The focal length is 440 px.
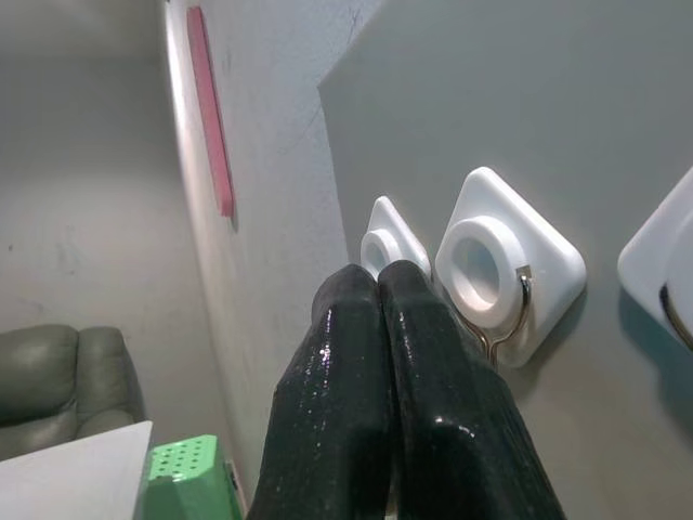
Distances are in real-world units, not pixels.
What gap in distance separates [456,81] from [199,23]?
585 mm

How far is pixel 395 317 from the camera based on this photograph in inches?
2.84

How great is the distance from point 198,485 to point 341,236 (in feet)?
2.723

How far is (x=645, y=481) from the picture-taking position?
85 mm

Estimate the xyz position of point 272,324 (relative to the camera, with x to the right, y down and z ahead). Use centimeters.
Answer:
(-7.6, 7.0, 44.8)

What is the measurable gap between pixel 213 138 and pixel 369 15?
45.6 centimetres

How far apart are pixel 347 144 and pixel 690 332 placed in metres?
0.148

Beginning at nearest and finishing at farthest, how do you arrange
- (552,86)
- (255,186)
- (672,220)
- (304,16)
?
1. (672,220)
2. (552,86)
3. (304,16)
4. (255,186)

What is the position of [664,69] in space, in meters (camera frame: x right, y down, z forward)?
(0.052, -0.031, 0.072)

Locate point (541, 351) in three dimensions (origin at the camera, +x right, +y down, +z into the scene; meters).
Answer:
(0.047, 0.023, 0.106)

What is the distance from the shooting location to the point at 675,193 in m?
0.070

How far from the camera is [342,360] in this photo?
6.3 centimetres

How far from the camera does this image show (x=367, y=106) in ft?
0.550

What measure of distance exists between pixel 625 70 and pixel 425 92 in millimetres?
61

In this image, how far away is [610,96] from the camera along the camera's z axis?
0.081 meters

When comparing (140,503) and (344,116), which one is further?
(140,503)

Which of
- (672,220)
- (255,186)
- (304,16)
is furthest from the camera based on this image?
(255,186)

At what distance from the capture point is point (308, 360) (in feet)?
0.210

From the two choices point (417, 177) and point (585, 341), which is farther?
point (417, 177)

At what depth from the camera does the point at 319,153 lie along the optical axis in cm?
23.2

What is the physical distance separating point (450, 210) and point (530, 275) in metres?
0.037

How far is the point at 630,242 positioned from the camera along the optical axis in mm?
77

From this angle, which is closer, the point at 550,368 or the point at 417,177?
the point at 550,368
